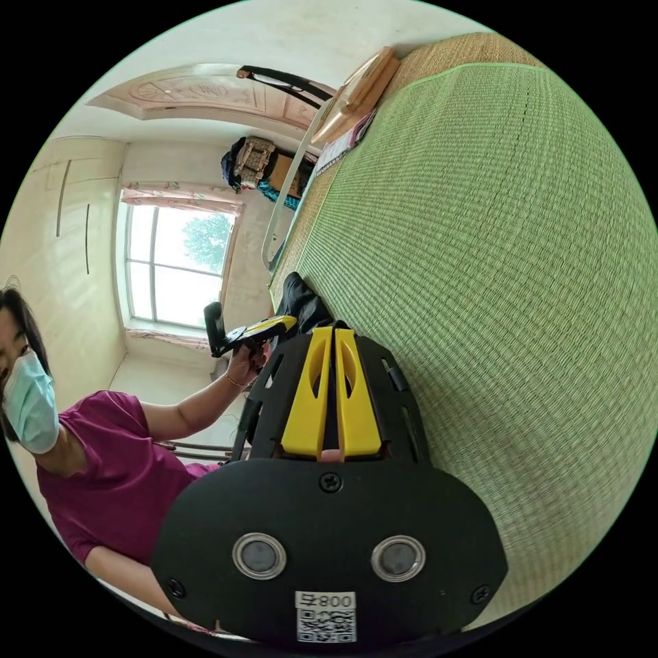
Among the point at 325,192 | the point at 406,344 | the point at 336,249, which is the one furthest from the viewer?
the point at 325,192

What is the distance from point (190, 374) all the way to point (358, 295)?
6.423 metres

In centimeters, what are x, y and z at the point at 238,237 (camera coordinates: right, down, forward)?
(-213.0, -220.1, 371.6)

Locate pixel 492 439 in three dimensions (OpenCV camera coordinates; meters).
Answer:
(0.179, 0.117, 0.152)

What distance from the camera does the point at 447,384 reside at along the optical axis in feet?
0.726

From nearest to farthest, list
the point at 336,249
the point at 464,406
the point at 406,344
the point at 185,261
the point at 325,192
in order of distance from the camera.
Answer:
the point at 464,406, the point at 406,344, the point at 336,249, the point at 325,192, the point at 185,261

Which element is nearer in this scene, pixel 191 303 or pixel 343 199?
pixel 343 199

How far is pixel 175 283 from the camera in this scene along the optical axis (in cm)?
406.7

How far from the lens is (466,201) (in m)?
0.202

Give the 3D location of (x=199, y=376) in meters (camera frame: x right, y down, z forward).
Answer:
(-4.131, 1.265, 5.043)

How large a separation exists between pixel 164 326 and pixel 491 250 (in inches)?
265.12

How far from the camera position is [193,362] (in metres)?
5.095

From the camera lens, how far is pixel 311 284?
71.4 cm

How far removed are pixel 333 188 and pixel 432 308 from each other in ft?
2.473

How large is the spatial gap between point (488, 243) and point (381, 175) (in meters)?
0.380

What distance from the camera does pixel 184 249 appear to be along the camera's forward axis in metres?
3.648

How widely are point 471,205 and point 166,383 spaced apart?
6.575 meters

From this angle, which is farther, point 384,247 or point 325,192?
point 325,192

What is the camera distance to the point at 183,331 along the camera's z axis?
4.736 m

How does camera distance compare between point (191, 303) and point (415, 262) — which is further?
point (191, 303)

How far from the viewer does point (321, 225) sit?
2.426 ft

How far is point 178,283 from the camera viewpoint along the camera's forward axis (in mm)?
4102

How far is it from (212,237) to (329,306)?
4795 millimetres
